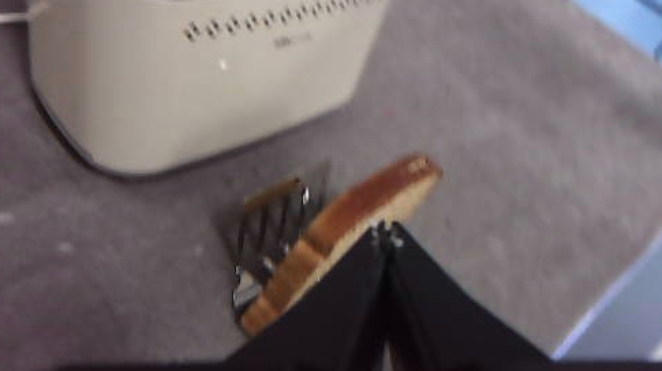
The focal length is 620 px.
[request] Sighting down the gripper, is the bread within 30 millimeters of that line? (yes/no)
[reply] no
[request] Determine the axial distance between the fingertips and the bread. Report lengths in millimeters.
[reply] 176 millimeters
